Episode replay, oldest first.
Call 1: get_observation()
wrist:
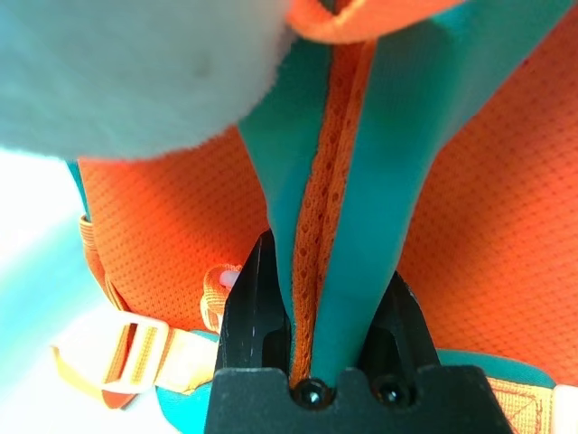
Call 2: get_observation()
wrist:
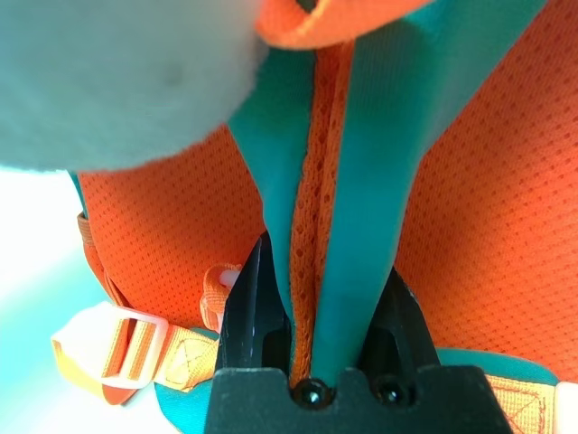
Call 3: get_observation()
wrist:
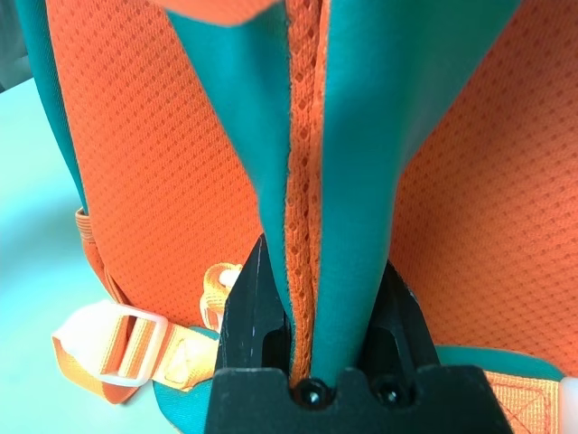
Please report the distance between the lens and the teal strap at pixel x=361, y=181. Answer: 67 mm
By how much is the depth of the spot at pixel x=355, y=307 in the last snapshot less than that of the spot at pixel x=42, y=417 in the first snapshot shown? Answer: 116 mm
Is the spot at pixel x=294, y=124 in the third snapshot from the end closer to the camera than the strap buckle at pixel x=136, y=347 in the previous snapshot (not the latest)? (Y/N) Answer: Y
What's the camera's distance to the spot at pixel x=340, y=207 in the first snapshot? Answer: 73 mm
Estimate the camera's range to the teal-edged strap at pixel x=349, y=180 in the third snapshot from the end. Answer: 70 mm
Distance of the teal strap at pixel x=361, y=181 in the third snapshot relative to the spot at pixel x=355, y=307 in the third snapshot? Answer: 29 mm
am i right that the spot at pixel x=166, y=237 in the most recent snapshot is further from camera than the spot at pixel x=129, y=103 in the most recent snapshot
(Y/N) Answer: Y
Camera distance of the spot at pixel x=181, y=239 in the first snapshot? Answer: 130 mm
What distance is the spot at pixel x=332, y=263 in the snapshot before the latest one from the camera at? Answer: 77 mm
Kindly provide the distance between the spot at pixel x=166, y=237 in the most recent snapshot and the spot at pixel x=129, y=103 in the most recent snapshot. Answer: 50 mm
